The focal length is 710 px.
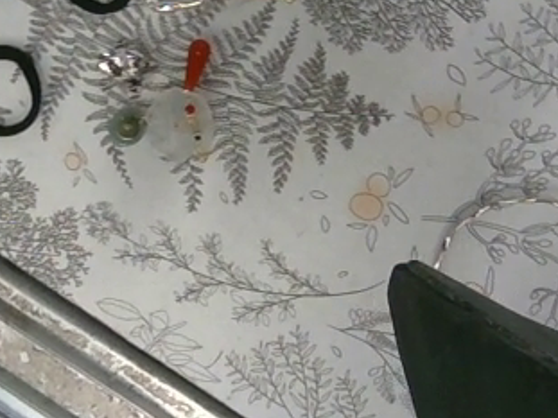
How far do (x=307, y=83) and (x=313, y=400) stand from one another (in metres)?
0.135

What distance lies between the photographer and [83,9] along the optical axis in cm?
28.2

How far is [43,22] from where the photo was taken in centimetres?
28.5

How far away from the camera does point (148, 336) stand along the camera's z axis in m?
0.309

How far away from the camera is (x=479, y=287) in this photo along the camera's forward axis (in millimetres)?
291

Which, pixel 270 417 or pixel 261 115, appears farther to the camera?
pixel 270 417

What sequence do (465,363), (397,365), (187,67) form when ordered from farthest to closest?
1. (397,365)
2. (187,67)
3. (465,363)

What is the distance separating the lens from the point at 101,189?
0.297m

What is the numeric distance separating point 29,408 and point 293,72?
196 millimetres

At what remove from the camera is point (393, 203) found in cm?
28.7

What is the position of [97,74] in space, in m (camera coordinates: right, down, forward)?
(-0.076, -0.057, 0.287)

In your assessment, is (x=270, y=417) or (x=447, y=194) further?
(x=270, y=417)

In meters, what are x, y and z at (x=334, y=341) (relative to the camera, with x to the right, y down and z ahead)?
(0.022, 0.055, 0.301)

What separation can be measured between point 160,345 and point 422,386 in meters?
0.191

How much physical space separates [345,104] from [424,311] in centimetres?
15.7

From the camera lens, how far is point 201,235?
0.297 m

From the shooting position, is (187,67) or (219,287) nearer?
(187,67)

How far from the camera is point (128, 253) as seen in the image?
0.990ft

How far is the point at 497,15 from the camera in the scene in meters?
0.270

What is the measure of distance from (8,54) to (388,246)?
0.178 m

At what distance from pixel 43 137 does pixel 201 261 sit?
0.285 feet

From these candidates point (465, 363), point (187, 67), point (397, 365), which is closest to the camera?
point (465, 363)

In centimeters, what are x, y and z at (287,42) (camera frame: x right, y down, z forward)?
(0.3, -6.6, 27.8)
